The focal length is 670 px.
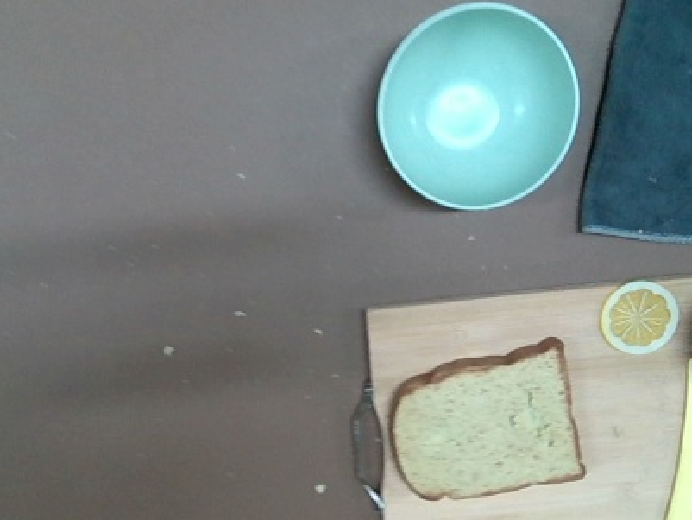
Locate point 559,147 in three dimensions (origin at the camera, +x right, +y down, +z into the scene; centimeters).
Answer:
(14.3, -7.5, 46.8)

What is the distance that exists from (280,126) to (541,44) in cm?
19.0

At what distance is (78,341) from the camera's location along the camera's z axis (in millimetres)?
527

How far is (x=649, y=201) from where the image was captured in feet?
1.724

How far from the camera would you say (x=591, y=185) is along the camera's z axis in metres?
0.519

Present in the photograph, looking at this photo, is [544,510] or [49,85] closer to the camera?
[49,85]

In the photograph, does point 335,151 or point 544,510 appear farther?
point 544,510

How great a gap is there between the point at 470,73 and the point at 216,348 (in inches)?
11.15

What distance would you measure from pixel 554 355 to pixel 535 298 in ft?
0.155

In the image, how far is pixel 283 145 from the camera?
20.14 inches

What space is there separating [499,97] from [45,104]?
338mm

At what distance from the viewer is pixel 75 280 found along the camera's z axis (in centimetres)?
51.9

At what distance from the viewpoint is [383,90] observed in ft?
1.489

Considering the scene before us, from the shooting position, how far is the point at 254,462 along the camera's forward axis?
1.803 feet

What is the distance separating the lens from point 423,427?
0.535 meters

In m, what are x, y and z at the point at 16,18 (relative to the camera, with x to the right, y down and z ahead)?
(-0.245, -0.180, 0.488)

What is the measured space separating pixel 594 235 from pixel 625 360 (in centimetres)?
10.1

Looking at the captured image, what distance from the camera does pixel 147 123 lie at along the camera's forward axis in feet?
1.653

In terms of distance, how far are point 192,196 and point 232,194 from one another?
31mm

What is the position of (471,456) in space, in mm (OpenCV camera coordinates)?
(102, 160, 541)

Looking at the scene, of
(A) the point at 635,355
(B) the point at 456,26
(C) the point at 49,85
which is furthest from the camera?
(A) the point at 635,355

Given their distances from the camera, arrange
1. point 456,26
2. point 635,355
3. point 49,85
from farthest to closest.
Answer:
point 635,355 > point 49,85 > point 456,26
